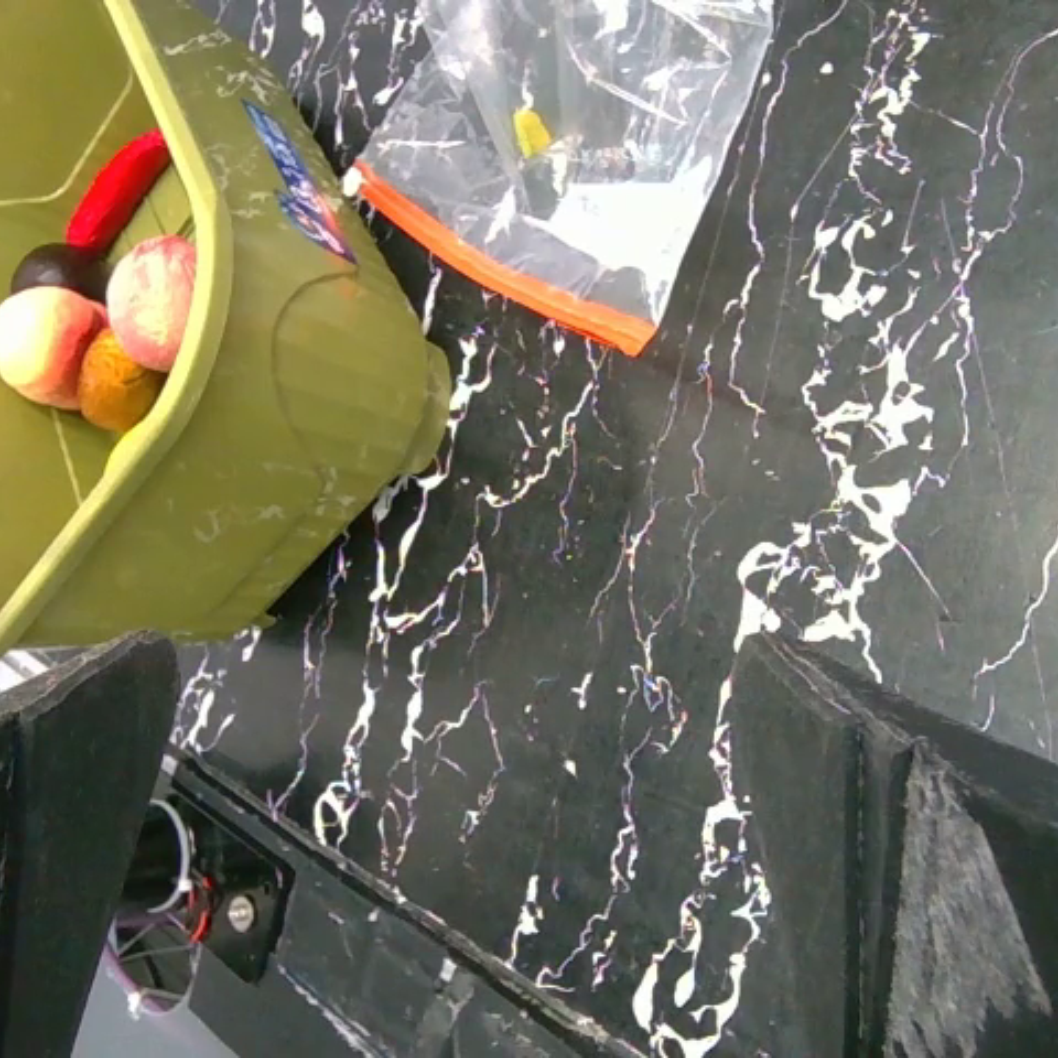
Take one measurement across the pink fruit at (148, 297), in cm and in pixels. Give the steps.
Physical size ≈ 6.9 cm
Endpoints: (136, 359), (161, 236)
Size in pixels = √((161 − 136)² + (359 − 236)²) = 126 px
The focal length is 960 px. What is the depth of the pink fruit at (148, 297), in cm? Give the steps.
Distance = focal length × physical size ÷ size in pixels = 960 × 6.9 ÷ 126 = 52.6 cm
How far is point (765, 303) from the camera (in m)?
0.397
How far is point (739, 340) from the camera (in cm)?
40.2
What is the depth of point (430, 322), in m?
0.512
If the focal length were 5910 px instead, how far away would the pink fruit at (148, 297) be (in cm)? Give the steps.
Distance = focal length × physical size ÷ size in pixels = 5910 × 6.9 ÷ 126 = 323.6 cm
